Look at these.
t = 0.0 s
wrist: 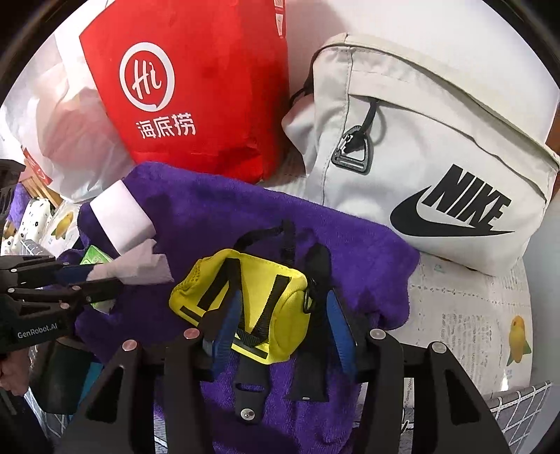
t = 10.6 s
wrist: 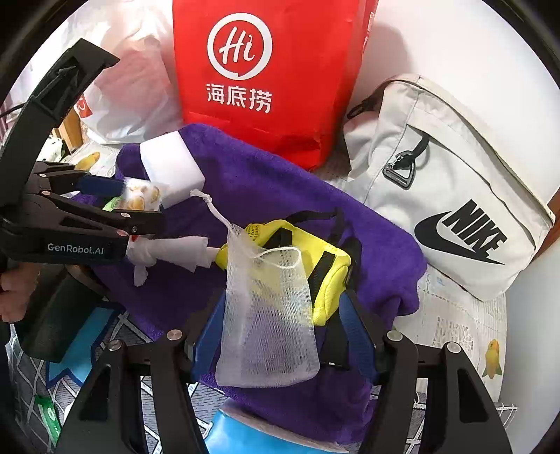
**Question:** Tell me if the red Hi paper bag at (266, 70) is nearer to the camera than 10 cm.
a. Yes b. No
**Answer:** b

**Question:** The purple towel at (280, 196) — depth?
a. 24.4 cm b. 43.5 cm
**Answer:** a

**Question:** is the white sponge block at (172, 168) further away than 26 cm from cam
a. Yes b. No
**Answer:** b

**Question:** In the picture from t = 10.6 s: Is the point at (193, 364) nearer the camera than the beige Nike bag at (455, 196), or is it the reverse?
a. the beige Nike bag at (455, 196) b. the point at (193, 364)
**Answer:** b

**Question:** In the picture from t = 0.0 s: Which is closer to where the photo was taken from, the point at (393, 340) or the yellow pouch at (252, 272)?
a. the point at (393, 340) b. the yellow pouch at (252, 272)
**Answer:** a

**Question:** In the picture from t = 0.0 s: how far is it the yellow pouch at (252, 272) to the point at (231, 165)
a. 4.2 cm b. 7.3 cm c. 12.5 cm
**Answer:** c

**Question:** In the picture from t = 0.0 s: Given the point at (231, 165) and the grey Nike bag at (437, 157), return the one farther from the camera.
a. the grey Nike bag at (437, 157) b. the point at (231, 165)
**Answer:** b

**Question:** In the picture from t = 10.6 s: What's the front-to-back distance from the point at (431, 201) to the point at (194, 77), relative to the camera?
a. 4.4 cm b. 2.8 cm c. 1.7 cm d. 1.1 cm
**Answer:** b

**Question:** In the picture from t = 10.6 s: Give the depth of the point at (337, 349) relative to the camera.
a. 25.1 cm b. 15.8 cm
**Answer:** b

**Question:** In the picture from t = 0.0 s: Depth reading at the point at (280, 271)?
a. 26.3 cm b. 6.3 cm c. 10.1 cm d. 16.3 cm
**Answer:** d

